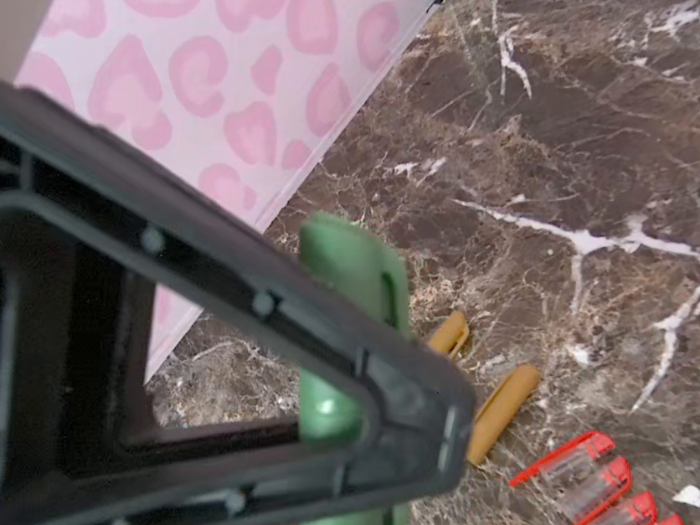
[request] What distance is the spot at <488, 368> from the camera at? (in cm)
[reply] I'd say 32.2 centimetres.
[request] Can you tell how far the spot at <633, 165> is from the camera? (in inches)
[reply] Around 13.8 inches.
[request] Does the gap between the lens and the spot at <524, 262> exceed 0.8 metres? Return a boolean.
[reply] false
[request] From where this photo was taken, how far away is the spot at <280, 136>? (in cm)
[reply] Around 58.5 centimetres.
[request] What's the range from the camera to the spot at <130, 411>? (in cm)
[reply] About 10.5 centimetres.
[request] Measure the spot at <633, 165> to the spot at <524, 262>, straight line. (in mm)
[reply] Estimated: 81 millimetres.
